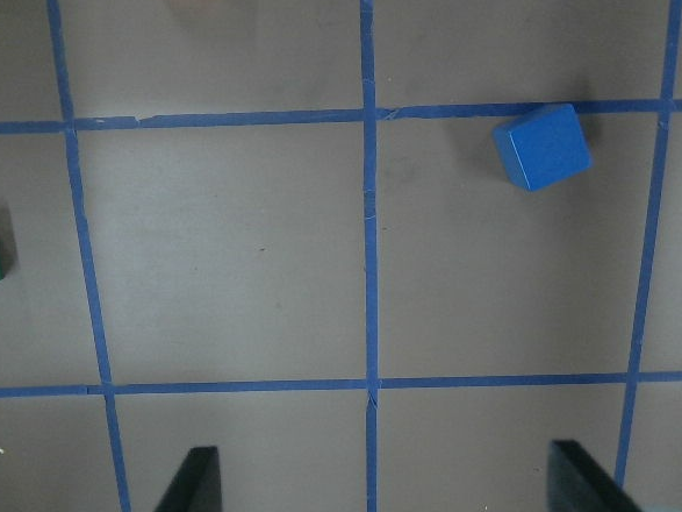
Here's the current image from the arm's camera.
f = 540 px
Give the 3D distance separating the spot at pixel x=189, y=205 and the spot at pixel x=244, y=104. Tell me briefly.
The distance is about 9.6 cm.

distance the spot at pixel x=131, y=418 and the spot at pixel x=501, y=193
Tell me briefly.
Roughly 39.4 cm.

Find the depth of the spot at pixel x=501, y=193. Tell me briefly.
Somewhere near 45.2 cm.

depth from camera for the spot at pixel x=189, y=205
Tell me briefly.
About 45.8 cm.

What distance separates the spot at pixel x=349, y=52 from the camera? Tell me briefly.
The depth is 42.6 cm.

